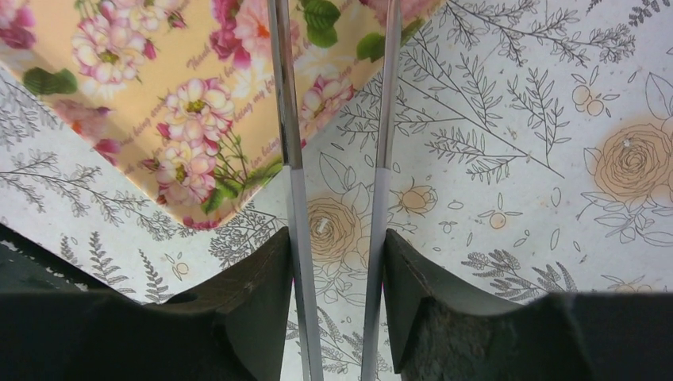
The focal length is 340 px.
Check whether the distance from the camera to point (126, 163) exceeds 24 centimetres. no
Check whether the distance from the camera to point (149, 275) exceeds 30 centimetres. no
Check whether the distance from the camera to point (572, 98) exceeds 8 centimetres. yes
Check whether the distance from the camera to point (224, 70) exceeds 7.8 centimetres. yes
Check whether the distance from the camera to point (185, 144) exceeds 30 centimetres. no
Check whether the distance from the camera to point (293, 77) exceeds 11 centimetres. yes
